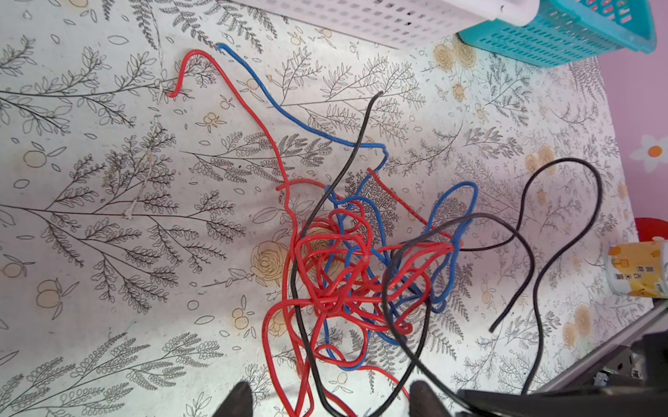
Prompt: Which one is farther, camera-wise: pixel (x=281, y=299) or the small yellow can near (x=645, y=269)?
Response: Looks like the small yellow can near (x=645, y=269).

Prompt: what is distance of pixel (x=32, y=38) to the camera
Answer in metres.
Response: It's 0.175 metres away.

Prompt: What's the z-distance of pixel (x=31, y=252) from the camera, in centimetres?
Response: Estimated at 15.9 centimetres.

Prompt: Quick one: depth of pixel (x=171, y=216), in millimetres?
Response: It's about 193 millimetres away.

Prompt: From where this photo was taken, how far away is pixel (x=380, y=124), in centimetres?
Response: Depth: 28.7 centimetres.

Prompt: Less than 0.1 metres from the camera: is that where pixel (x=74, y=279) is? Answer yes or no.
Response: no

